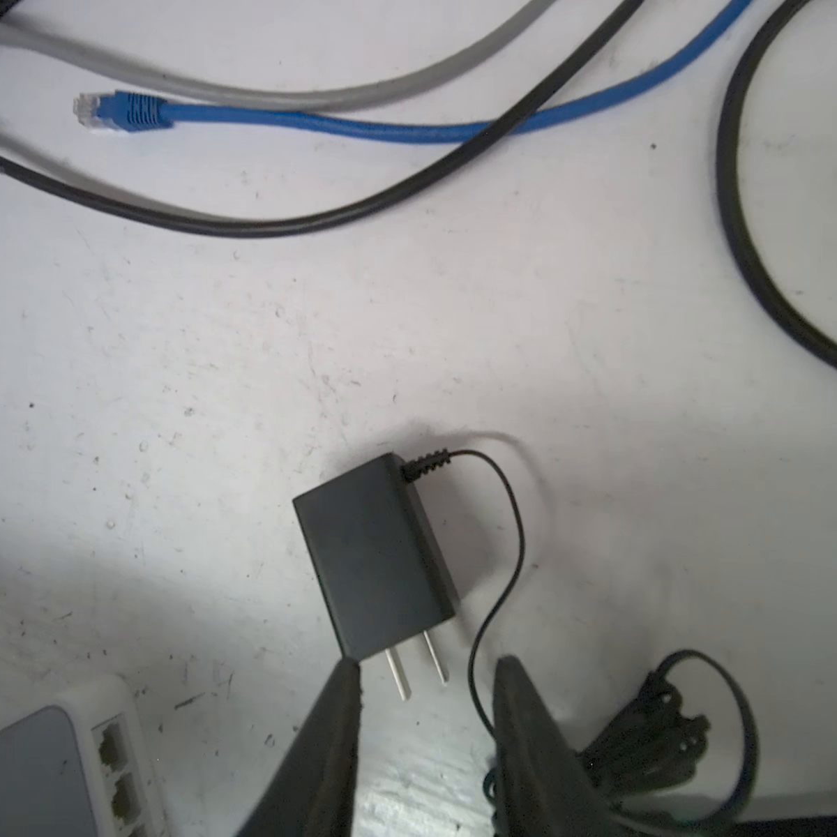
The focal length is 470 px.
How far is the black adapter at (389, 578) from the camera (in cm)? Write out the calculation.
True size ≈ 3.5 cm
Opposite edges: (325, 602), (442, 559)
Size in the image = √((442 − 325)² + (602 − 559)²) = 125 px
Distance from the camera = focal length × true size / size in the image = 470 × 3.5 / 125 = 13.2 cm
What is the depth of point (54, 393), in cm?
19.2
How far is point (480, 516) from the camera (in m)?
0.159
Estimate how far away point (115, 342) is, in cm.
19.2
